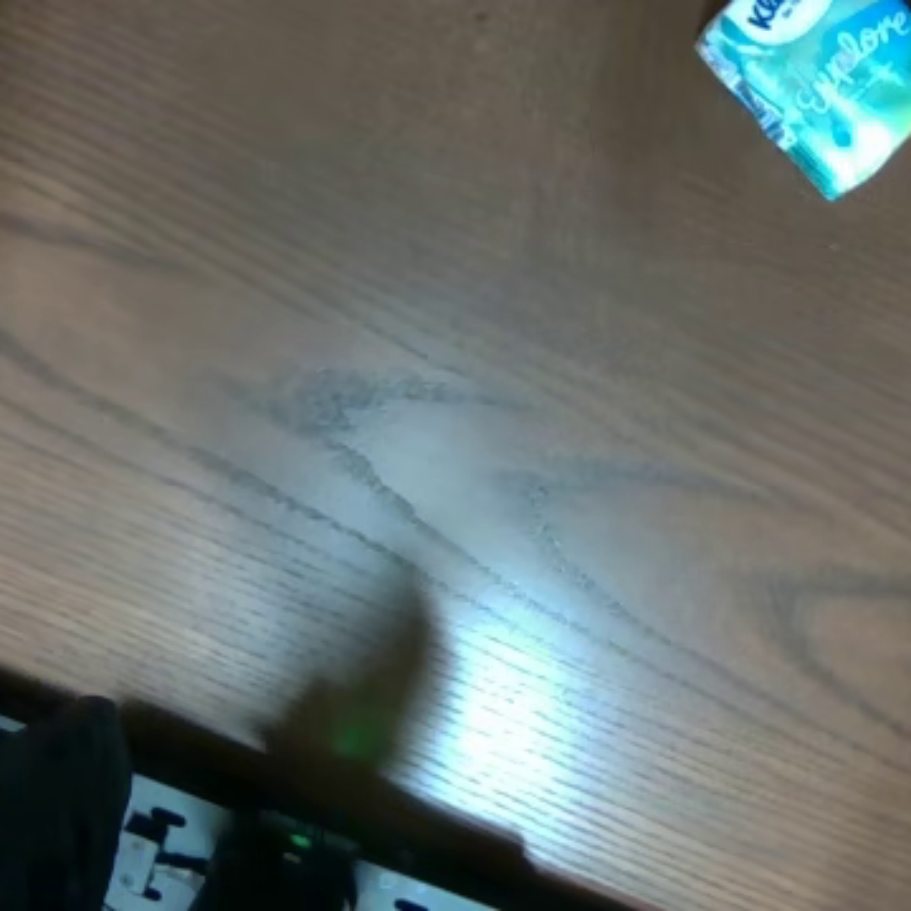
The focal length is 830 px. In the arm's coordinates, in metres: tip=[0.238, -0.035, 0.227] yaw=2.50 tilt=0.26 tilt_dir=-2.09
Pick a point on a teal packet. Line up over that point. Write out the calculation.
Teal packet: pixel (838, 72)
Where the gripper would land: (530, 422)
Offset right in the picture ≈ 0.100 m
Offset up in the picture ≈ 0.125 m
Picture right, in the arm's axes = (cos(yaw), sin(yaw)) = (cos(2.50), sin(2.50)) = (-0.801, 0.598)
Picture up, in the arm's axes = (-sin(yaw), cos(yaw)) = (-0.598, -0.801)
Move = offset right * picture right + offset up * picture up = 0.100 * (-0.801, 0.598) + 0.125 * (-0.598, -0.801) = (-0.155, -0.040) m
Goal = tip + move = (0.238, -0.035) + (-0.155, -0.040) = (0.083, -0.075) m
Length of the move = sqrt((-0.155)^2 + (-0.040)^2) = 0.160 m
Lined up before the move (within 0.02 m)? 0.160 >= 0.02, so no
